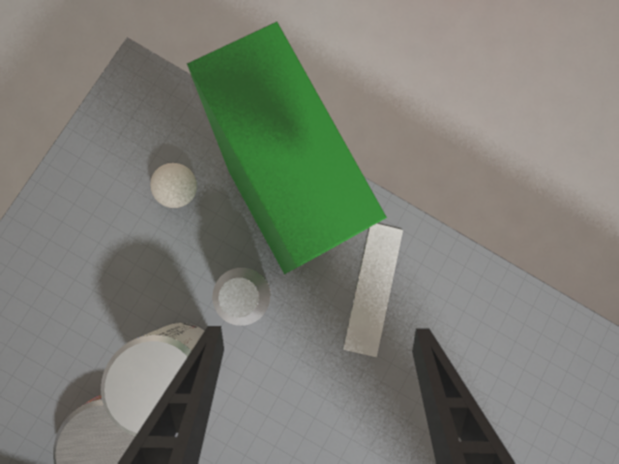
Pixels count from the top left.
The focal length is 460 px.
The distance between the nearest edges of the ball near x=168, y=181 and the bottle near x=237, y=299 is 8 cm.
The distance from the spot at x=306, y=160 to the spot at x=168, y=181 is 22 cm.
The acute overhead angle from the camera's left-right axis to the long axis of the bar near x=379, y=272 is 77°.
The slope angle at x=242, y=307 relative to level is 0°.
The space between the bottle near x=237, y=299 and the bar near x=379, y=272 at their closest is 8 cm.
